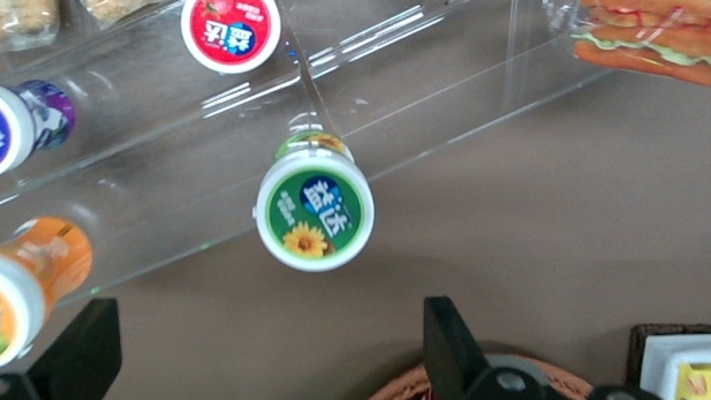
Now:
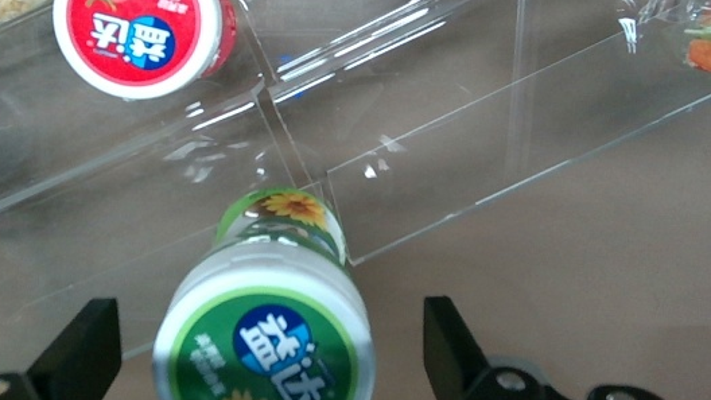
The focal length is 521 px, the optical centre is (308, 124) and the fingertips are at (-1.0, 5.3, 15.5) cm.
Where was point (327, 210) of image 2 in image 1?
[345, 146]
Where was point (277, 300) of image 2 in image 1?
[323, 173]
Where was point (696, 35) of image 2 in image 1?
[577, 38]
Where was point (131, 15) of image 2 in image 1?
[229, 22]
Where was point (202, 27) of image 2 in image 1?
[272, 29]
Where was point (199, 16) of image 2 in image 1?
[270, 23]
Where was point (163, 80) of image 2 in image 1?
[247, 61]
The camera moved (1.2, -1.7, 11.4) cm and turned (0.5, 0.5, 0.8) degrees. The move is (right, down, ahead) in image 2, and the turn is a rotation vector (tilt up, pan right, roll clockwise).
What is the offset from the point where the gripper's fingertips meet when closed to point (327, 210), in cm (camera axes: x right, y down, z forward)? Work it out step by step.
In image 1: (345, 146)
Lens distortion: small
Without the rotation = (345, 146) rotated by (-0.5, -0.5, -0.8) degrees = (341, 150)
Shift in y = 150 - 210 = -60 px
Pixels from centre = 150 - 124 = 26 px
Depth = (focal length * move down - pixels from centre * move ahead) / shift = (521 * (-1.7) - 26 * 11.4) / (-60) = (-885.7 - 296.4) / (-60) = -1182.1 / (-60) = 19.7 cm
Right of the camera = (x - centre x) * depth / focal length = (327 - 308) * 19.7 / 521 = 0.7 cm
Down from the camera = (y - centre y) * depth / focal length = (210 - 124) * 19.7 / 521 = 3.3 cm
Offset = (right, down, depth) - fingertips = (0.7, 3.3, 19.7) - (-1.0, 5.3, 15.5) = (1.7, -2.0, 4.2) cm
Would the fingertips close on that exact spot? no
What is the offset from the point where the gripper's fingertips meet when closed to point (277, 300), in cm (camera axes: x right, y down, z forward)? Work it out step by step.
In image 1: (323, 173)
Lens distortion: small
Without the rotation = (323, 173) rotated by (-0.5, -0.5, -0.8) degrees = (319, 177)
Shift in y = 177 - 300 = -123 px
Pixels from centre = 177 - 124 = 53 px
Depth = (focal length * move down - pixels from centre * move ahead) / shift = (521 * (-1.7) - 53 * 11.4) / (-123) = (-885.7 - 604.2) / (-123) = -1489.9 / (-123) = 12.1 cm
Right of the camera = (x - centre x) * depth / focal length = (277 - 308) * 12.1 / 521 = -0.7 cm
Down from the camera = (y - centre y) * depth / focal length = (300 - 124) * 12.1 / 521 = 4.1 cm
Offset = (right, down, depth) - fingertips = (-0.7, 4.1, 12.1) - (-1.0, 5.3, 15.5) = (0.3, -1.2, -3.4) cm
Would the fingertips close on that exact spot? maybe
